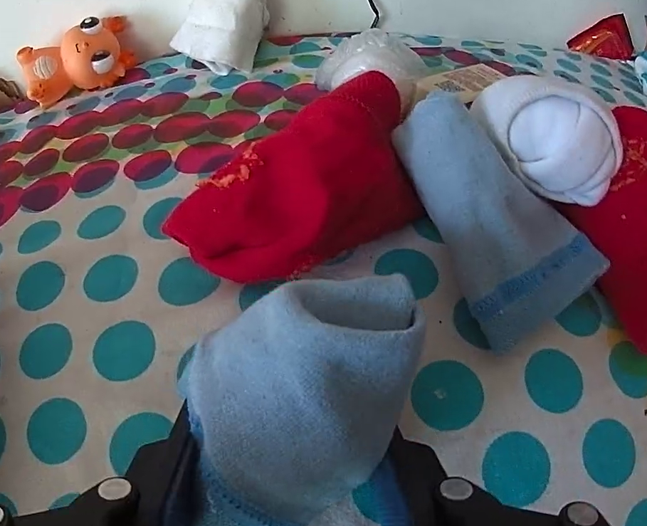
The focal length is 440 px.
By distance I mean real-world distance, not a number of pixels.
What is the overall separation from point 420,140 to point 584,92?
69mm

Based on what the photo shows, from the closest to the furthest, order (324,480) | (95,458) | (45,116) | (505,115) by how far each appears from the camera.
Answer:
(324,480), (95,458), (505,115), (45,116)

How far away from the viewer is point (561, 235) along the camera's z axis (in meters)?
0.152

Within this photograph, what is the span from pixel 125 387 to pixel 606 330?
182mm

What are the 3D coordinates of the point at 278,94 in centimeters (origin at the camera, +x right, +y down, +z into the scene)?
(-2.6, -10.5, 25.6)

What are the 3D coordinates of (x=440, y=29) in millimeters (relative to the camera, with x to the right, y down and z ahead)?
(105, -202, 330)

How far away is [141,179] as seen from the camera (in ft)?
0.669

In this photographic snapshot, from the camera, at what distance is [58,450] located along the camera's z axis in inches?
4.52

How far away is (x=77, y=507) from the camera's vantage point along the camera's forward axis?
0.060m

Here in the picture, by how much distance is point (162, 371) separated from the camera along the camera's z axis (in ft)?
0.448

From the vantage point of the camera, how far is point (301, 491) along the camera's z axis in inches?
3.15

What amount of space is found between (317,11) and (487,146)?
23.4cm

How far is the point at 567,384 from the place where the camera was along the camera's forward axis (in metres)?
0.134

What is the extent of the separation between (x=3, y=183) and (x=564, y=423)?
30.3cm

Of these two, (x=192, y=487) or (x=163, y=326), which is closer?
(x=192, y=487)

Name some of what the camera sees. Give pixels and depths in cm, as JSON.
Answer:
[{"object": "white sock ball", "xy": [562, 139], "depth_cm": 13.8}, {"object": "rolled white sock", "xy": [224, 11], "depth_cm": 24.3}, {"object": "red sock", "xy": [299, 196], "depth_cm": 13.4}, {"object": "light blue sock", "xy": [309, 403], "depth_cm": 7.9}, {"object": "orange toy", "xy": [78, 58], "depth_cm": 24.5}]

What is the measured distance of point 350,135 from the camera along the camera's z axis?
0.142m

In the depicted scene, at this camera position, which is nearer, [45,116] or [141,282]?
[141,282]
